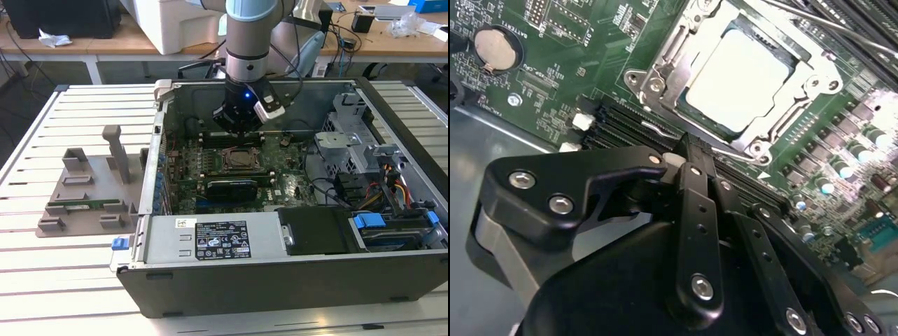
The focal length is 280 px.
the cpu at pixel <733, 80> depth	14 centimetres
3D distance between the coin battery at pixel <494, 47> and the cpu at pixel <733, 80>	12 centimetres
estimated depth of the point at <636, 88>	15 centimetres
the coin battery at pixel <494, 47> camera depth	14 centimetres
